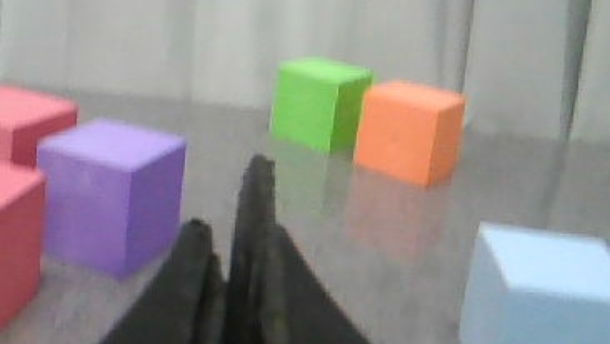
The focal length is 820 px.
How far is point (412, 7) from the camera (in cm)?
76.6
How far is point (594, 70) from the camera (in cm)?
77.5
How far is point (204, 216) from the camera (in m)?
0.519
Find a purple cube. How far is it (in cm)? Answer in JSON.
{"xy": [115, 174], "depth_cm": 41.8}
